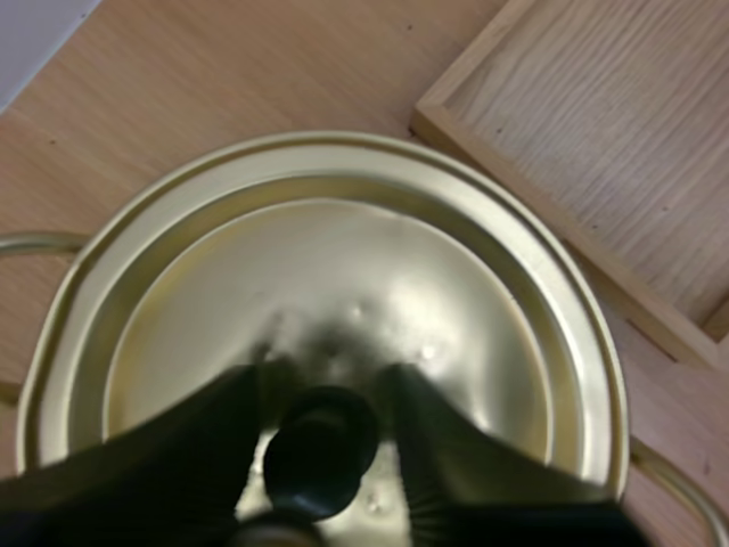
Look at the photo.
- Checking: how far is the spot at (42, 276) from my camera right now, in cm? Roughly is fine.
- approx. 20 cm
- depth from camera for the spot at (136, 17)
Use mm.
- approx. 203 mm
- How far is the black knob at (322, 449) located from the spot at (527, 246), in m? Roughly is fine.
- approx. 0.08 m
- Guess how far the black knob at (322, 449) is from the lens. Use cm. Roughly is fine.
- approx. 11 cm
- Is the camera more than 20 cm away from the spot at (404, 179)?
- no
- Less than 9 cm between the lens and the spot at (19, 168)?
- no
